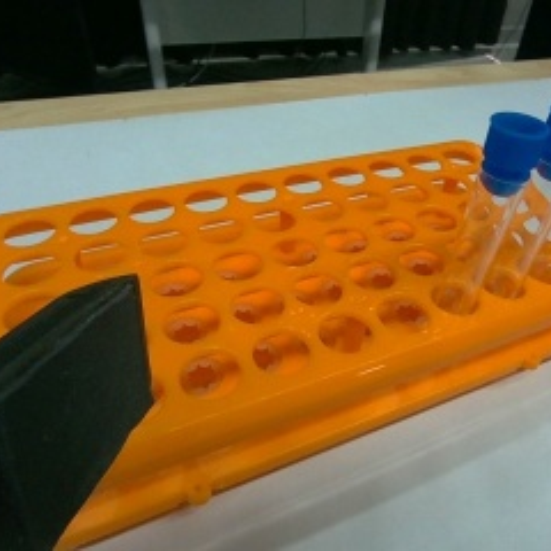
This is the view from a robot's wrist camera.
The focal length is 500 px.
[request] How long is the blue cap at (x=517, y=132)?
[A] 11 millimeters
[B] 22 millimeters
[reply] [B]
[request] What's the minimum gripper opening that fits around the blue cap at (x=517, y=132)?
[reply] 15 millimeters.
